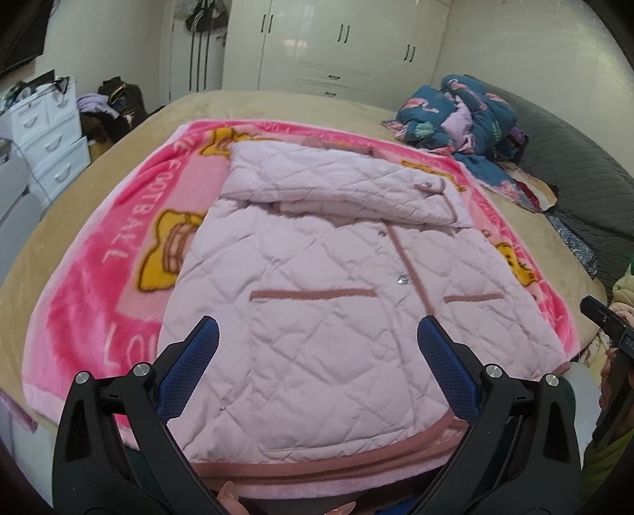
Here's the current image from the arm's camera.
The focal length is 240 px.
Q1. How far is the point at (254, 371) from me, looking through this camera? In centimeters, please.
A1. 19.6

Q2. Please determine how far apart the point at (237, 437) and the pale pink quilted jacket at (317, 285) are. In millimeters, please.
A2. 181

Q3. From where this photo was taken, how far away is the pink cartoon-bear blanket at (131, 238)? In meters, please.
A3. 0.299

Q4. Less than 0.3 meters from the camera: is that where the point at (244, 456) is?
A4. Yes.

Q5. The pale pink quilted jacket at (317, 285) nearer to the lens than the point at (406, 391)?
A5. No.

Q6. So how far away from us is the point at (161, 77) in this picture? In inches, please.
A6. 81.8

